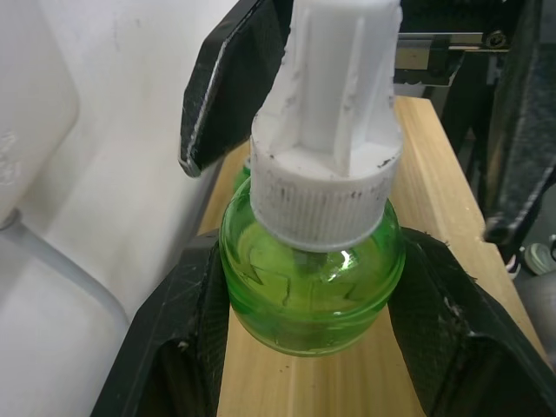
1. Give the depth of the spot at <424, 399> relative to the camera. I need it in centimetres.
6.7 centimetres.
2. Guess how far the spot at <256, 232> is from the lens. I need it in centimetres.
6.7 centimetres.
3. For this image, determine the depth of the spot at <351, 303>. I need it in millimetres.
68 millimetres.
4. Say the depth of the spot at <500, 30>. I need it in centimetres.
9.3 centimetres.
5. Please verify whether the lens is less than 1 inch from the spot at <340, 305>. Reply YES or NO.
NO.
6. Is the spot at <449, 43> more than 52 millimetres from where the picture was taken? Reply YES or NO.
YES.
